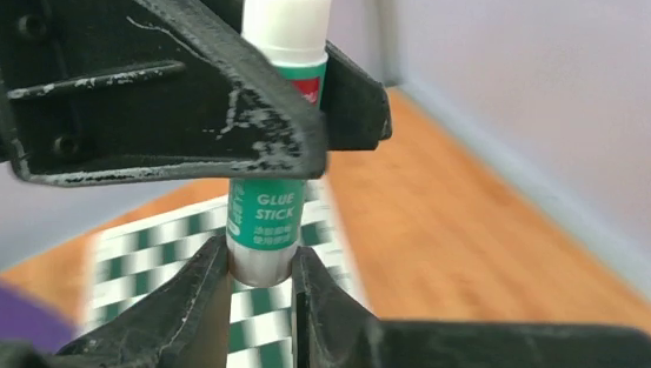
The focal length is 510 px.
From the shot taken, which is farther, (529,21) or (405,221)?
(405,221)

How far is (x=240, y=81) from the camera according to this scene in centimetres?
9.5

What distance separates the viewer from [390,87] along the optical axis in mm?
864

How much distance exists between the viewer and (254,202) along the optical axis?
11.6 centimetres

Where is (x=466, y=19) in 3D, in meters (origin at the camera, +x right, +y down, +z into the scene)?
(0.168, -0.198, 0.627)

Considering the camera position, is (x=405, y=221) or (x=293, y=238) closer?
(x=293, y=238)

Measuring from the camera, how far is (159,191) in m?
0.754

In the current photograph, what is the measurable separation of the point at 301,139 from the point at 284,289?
512 millimetres

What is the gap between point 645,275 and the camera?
0.531 meters

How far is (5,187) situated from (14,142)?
66.3cm

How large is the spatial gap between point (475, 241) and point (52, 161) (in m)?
0.534

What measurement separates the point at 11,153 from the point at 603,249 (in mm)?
585

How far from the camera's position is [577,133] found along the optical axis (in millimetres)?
549

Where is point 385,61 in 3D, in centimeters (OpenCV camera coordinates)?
(9.6, -19.9, 83.8)

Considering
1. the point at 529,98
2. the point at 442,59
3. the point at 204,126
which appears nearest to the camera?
the point at 204,126

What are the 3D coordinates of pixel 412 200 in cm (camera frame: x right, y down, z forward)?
(10.8, 2.1, 65.2)

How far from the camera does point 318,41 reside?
0.103m

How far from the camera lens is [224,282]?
0.430 feet

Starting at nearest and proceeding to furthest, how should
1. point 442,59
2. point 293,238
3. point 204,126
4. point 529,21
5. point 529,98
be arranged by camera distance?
1. point 204,126
2. point 293,238
3. point 529,21
4. point 529,98
5. point 442,59

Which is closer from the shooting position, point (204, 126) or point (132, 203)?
point (204, 126)

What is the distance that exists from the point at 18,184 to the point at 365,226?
1.590 feet

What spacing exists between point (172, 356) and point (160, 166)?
0.176ft

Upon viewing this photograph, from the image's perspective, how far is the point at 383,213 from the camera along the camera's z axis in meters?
0.645
